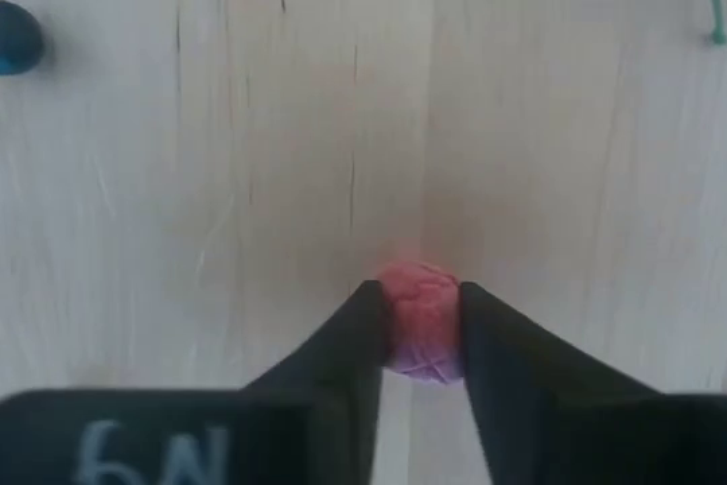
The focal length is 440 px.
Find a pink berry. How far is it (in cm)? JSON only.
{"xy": [419, 299], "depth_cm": 10.0}
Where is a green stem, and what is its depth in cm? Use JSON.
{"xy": [718, 24], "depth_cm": 10.5}
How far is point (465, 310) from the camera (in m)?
0.096
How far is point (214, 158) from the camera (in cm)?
10.5
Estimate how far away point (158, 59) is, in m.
0.100
